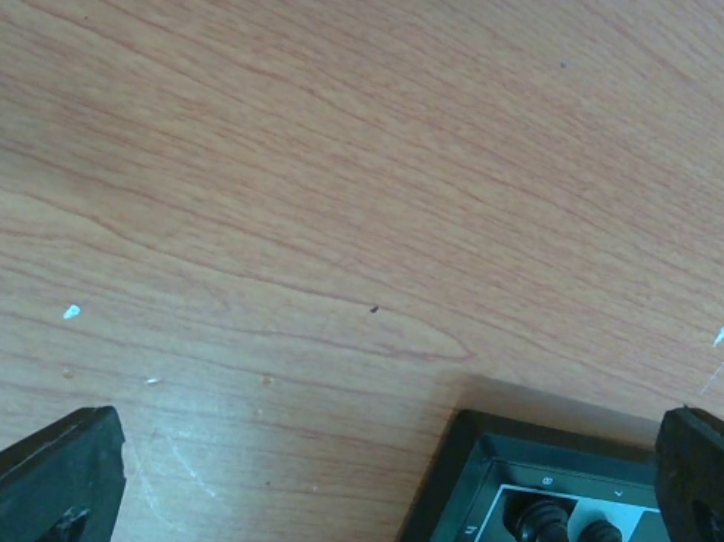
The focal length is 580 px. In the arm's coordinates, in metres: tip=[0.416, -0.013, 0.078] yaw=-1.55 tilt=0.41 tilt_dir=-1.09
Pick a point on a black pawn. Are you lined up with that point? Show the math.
Black pawn: pixel (600, 539)
Going straight down, the gripper lands at: (303, 309)
Offset right in the picture: about 0.090 m
Offset up in the picture: about -0.086 m
Picture right, in the arm's axes = (cos(yaw), sin(yaw)) = (cos(-1.55), sin(-1.55)) = (0.021, -1.000)
Picture up, in the arm's axes = (-sin(yaw), cos(yaw)) = (1.000, 0.021)
Move = offset right * picture right + offset up * picture up = 0.090 * (0.021, -1.000) + (-0.086) * (1.000, 0.021) = (-0.084, -0.092) m
New position = tip + move = (0.416, -0.013) + (-0.084, -0.092) = (0.332, -0.105) m
Distance to move = sqrt((-0.084)^2 + (-0.092)^2) = 0.125 m
Lined up (within 0.02 m)? 0.125 >= 0.02, so no
